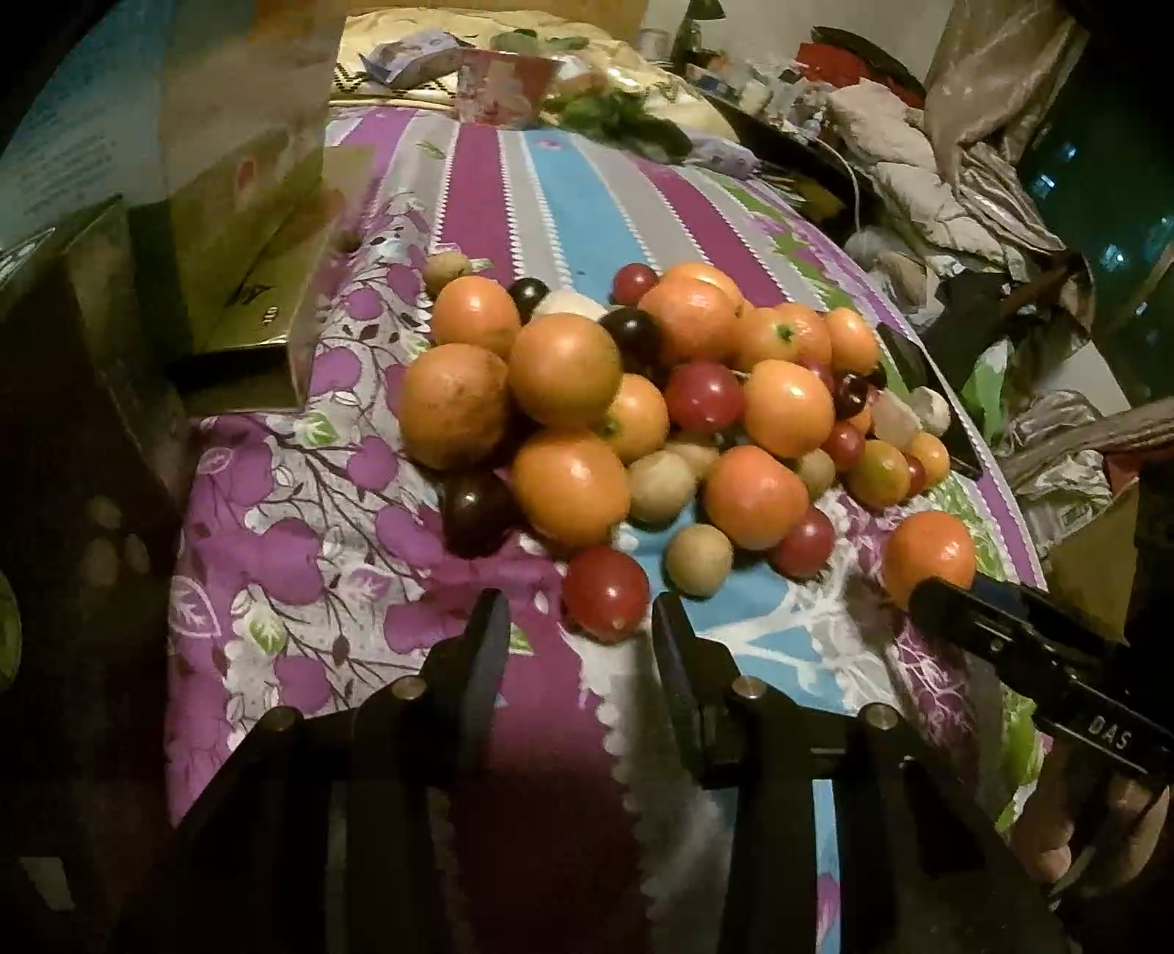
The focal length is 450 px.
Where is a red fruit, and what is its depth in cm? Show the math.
Pixel: (604, 595)
Edge pixels: (591, 638), (619, 551)
Apparent size = √((619 - 591)² + (638 - 551)²) = 91 px
Real size ≈ 2.7 cm
Depth = focal length · real size / apparent size = 450 · 2.7 / 91 = 13.4 cm
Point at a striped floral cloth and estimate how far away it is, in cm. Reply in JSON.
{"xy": [558, 221], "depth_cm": 26.6}
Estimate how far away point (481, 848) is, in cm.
8.2
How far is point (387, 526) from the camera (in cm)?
12.3
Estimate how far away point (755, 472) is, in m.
0.145
